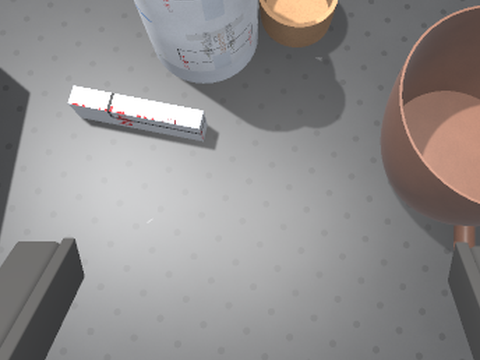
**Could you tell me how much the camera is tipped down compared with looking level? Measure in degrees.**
76 degrees

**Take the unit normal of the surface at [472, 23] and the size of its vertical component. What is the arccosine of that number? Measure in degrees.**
89 degrees

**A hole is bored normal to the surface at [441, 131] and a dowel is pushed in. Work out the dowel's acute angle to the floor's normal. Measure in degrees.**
0 degrees

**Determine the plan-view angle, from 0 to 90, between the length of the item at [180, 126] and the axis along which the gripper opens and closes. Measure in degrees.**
10 degrees

